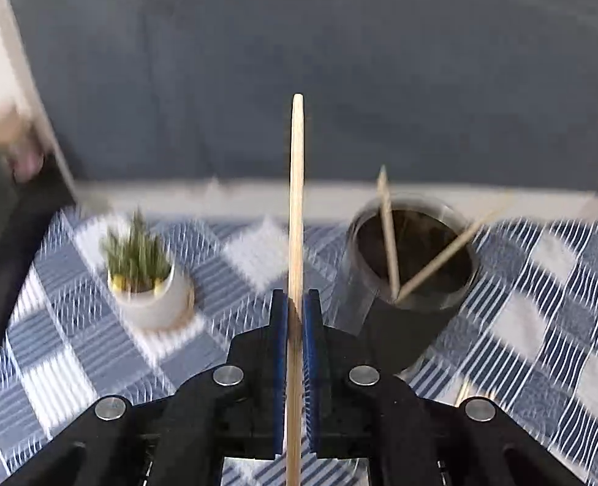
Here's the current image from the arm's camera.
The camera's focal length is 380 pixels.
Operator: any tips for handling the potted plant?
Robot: Grip it gently by the pot rather than the leaves and keep it upright.
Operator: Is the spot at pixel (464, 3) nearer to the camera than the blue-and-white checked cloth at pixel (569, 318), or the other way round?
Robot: spot at pixel (464, 3)
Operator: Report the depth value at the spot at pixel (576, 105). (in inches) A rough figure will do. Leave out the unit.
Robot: 16
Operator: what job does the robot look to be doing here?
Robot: It seems to be moving thin wooden sticks into or out of a dark cup.
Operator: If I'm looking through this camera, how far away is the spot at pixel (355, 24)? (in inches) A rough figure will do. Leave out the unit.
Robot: 13
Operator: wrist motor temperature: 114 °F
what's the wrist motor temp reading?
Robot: The wrist motor is reading 114 °F.
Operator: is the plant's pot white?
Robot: Yes, it's white.
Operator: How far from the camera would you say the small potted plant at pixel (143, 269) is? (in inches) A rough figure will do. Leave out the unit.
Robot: 13
